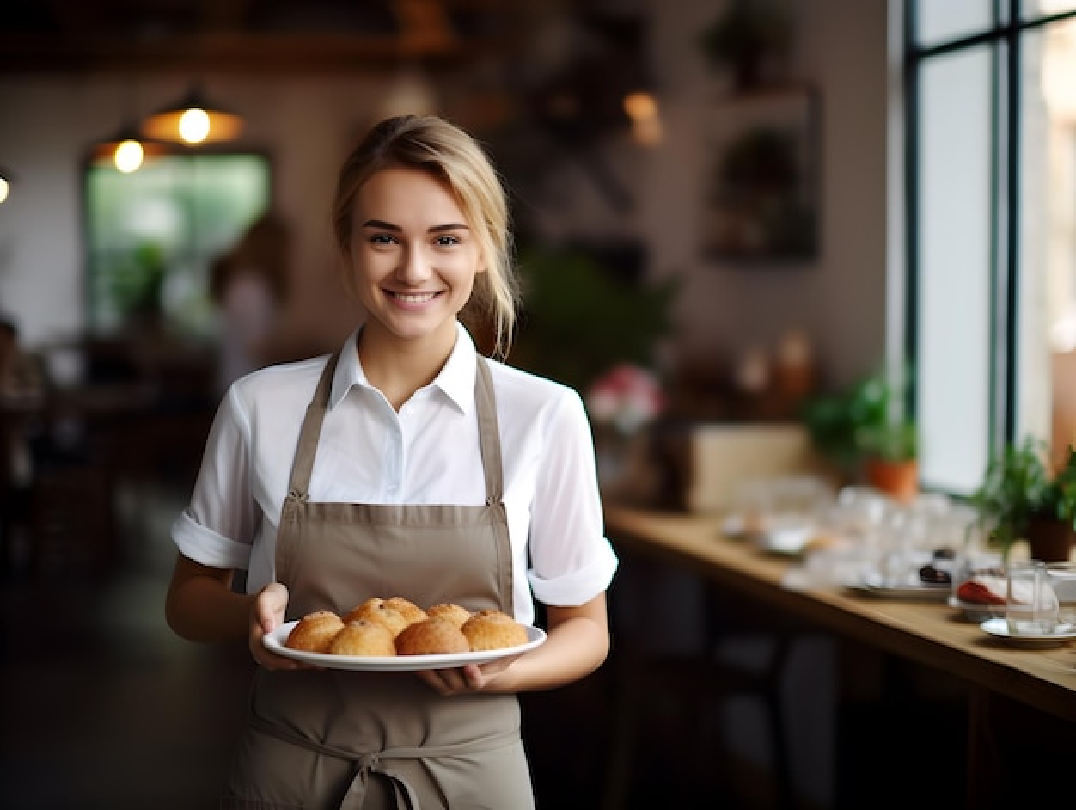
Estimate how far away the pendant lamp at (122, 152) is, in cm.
418.4
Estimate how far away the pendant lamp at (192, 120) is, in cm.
408.4
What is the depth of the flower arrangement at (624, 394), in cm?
425.4
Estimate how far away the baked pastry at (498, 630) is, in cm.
170.6
